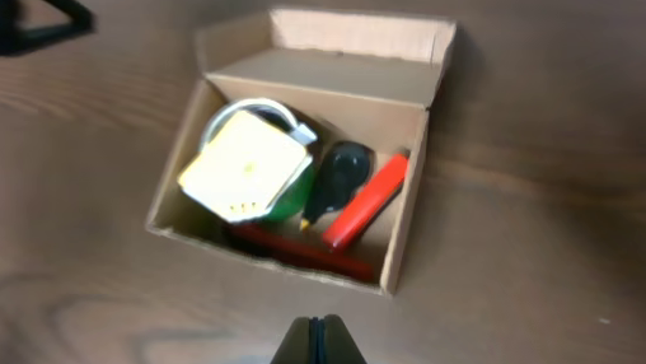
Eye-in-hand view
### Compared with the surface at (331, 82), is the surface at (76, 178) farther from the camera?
Yes

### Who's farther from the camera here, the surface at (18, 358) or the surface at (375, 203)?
The surface at (18, 358)

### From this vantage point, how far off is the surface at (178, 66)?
49.2 cm

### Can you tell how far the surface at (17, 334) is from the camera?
42.6 cm

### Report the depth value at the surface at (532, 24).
41.1 cm

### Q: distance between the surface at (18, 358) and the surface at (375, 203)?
40.2 cm

